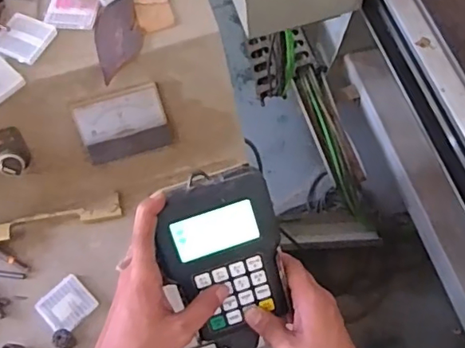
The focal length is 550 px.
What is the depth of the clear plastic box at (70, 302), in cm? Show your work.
Opposite edges: (45, 322), (86, 287)
True span ≈ 6.2 cm
Span in pixels = √((86 − 45)² + (322 − 287)²) = 54 px
Distance = focal length × true span ÷ span in pixels = 550 × 6.2 ÷ 54 = 63.1 cm
